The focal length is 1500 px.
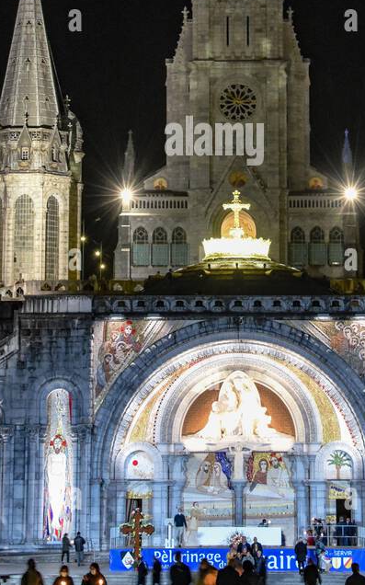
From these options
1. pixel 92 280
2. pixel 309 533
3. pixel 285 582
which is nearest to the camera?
pixel 285 582

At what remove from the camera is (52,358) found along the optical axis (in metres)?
58.4

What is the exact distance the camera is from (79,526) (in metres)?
57.4

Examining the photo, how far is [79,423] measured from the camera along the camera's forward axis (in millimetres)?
58137

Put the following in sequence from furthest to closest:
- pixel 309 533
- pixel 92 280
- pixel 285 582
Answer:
pixel 92 280 → pixel 309 533 → pixel 285 582

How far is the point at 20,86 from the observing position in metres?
76.3

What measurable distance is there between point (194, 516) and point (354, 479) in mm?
6396

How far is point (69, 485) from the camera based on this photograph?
58188 millimetres

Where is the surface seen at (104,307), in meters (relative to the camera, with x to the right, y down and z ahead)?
(-3.04, 0.58, 58.77)

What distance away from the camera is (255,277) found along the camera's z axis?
205ft

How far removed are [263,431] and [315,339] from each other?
4447mm

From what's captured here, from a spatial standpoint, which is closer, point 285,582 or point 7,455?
point 285,582

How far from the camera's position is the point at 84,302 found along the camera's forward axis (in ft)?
193

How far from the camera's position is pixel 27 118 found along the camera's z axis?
247ft

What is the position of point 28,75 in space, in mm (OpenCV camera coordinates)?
(-7888, -11034, 76271)

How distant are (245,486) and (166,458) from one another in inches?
129

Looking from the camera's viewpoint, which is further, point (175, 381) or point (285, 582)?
point (175, 381)

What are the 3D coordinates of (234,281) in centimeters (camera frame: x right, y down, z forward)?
(216, -47, 6188)

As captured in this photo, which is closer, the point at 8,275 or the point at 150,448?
the point at 150,448

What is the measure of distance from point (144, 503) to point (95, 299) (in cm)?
821

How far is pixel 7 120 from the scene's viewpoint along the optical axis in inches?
2973

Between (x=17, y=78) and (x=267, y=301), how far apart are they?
2399 centimetres

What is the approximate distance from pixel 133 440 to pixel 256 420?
16.1ft
